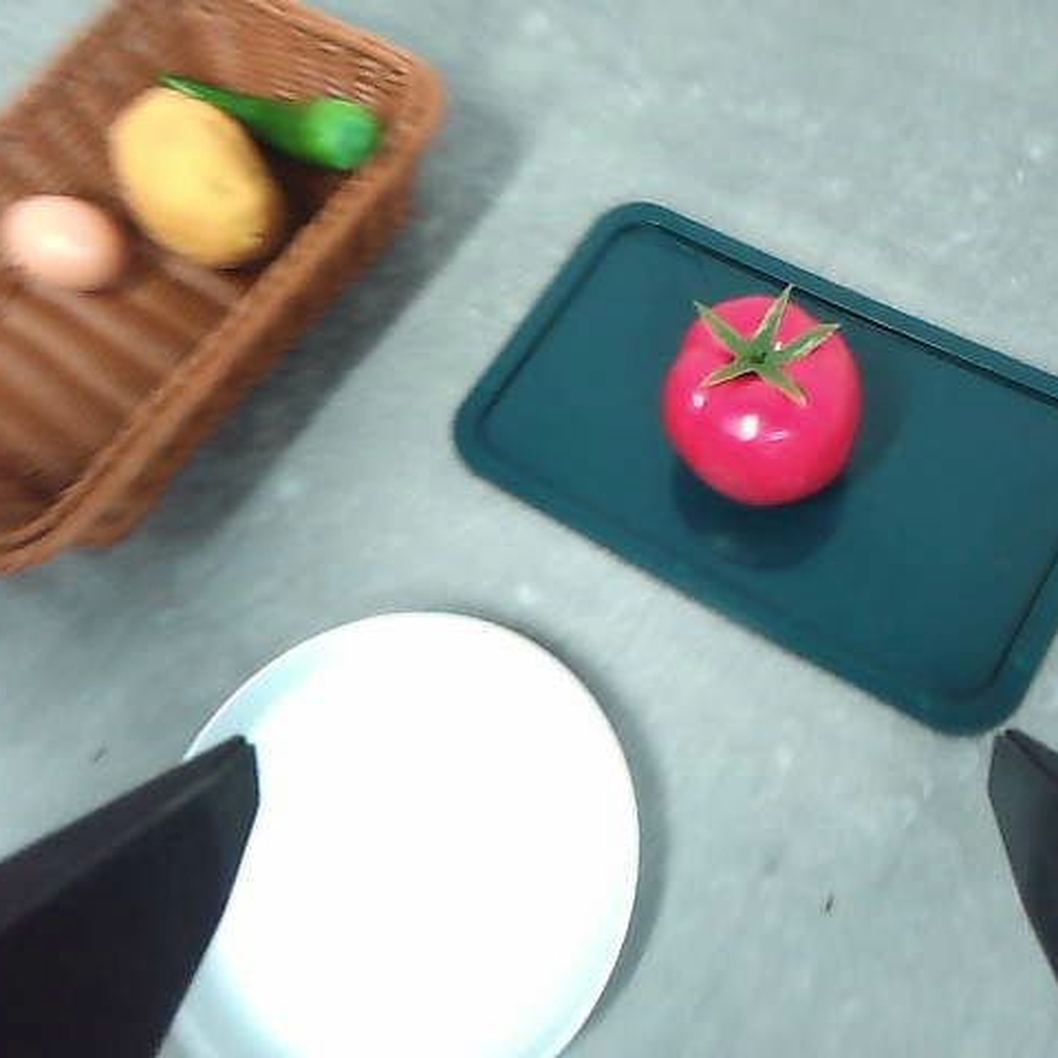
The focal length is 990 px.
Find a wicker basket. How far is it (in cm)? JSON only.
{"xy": [56, 397], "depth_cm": 47.4}
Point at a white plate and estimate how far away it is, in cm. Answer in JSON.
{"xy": [433, 847], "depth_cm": 38.2}
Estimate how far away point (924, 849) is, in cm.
36.9
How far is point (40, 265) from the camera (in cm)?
46.3
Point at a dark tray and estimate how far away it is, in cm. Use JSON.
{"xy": [959, 554], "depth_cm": 40.6}
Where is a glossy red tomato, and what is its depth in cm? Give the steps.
Position in the image: (761, 397)
Endpoints: (721, 495), (806, 313)
Span in pixels = √((806 - 721)² + (495 - 313)²) = 201 px
Actual span ≈ 7.8 cm
Depth = focal length × actual span / span in pixels = 990 × 7.8 / 201 = 38.4 cm
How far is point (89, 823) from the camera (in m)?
0.098
